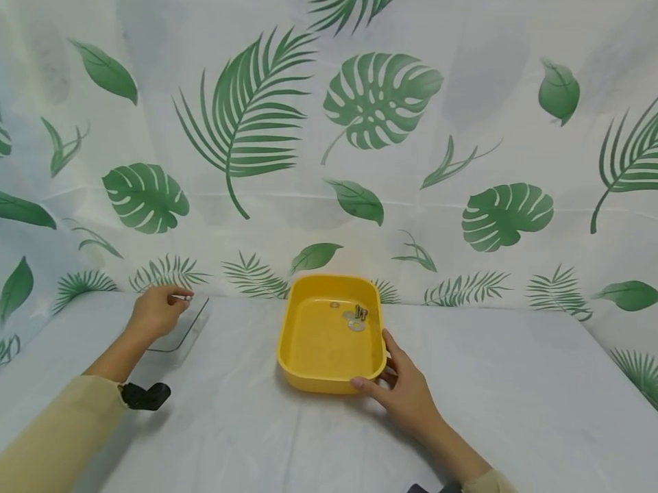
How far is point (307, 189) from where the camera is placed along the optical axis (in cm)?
53.3

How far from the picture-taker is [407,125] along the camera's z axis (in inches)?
18.02

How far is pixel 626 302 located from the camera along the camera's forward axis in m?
0.582

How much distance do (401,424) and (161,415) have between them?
0.332m

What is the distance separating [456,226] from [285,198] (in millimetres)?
291

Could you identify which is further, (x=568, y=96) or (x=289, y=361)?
(x=289, y=361)

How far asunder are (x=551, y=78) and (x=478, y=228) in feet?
0.809

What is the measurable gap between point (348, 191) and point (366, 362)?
0.316 m

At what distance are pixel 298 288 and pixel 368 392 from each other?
0.232 m

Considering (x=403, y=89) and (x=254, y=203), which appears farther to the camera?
(x=254, y=203)

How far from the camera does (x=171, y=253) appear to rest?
2.052 ft

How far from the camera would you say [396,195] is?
526 mm

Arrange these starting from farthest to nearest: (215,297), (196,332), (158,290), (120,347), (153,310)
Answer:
(215,297), (196,332), (158,290), (153,310), (120,347)

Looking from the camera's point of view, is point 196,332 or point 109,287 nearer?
point 196,332

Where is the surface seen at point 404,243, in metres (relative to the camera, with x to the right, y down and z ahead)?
(0.134, -0.006, 0.588)

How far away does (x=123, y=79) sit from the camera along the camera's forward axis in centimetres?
44.4

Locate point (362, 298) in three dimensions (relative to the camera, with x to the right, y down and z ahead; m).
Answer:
(0.065, 0.109, 0.630)

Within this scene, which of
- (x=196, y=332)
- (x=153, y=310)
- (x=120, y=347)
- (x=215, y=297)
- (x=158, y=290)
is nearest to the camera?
(x=120, y=347)

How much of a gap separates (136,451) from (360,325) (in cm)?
38.9

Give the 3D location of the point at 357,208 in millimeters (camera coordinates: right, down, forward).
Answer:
(48, -70, 549)

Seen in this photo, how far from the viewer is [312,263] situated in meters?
0.636

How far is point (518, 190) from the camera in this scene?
20.15 inches

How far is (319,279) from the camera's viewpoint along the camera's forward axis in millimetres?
613
